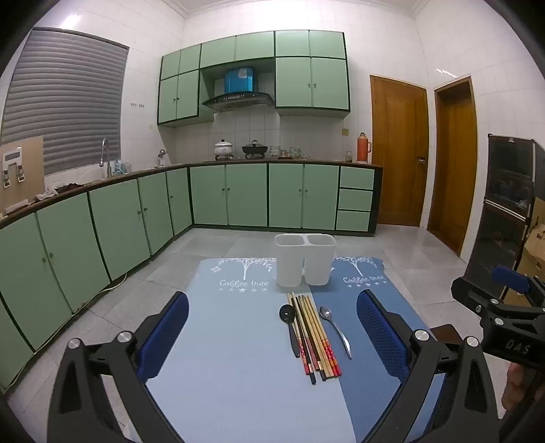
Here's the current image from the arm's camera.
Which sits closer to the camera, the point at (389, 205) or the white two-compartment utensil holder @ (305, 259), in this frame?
The white two-compartment utensil holder @ (305, 259).
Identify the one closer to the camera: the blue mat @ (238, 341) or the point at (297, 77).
The blue mat @ (238, 341).
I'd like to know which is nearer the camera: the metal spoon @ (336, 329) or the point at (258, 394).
The point at (258, 394).
